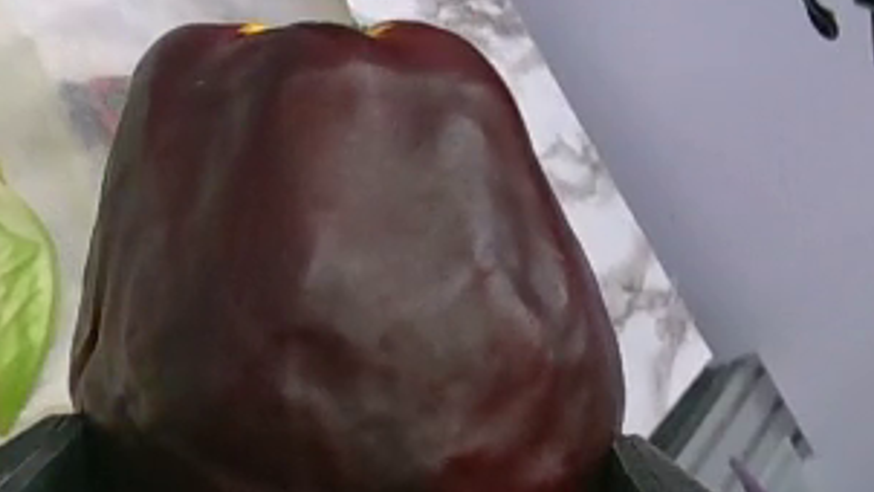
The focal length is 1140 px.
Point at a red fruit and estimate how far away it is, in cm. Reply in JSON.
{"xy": [351, 377], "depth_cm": 11.9}
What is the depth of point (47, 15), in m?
0.513
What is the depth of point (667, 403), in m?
0.766
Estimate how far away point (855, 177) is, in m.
0.767
